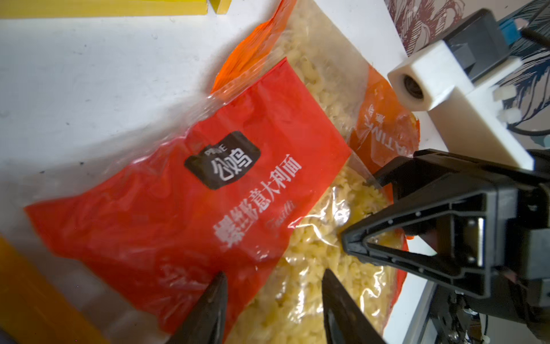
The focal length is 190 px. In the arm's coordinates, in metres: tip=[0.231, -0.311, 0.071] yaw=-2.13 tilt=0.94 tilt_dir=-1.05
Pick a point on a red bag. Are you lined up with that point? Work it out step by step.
Red bag: at (212, 168)
Where the gripper would land, going straight down: (257, 272)
Offset right in the image ~ -0.029 m
Offset up in the image ~ 0.054 m
Image right, in the arm's axes = (cos(yaw), sin(yaw)) = (cos(-2.13), sin(-2.13)) = (-0.531, -0.848)
Image up, in the arm's axes = (-sin(yaw), cos(yaw)) = (0.848, -0.531)
Move = offset right * image right + offset up * image up = -0.029 * (-0.531, -0.848) + 0.054 * (0.848, -0.531) = (0.061, -0.004) m
Goal = tip + move = (0.231, -0.311) + (0.061, -0.004) = (0.292, -0.315) m
Distance to move = sqrt(0.061**2 + (-0.004)**2) = 0.061 m
Lined up (within 0.02 m)? 0.061 >= 0.02, so no
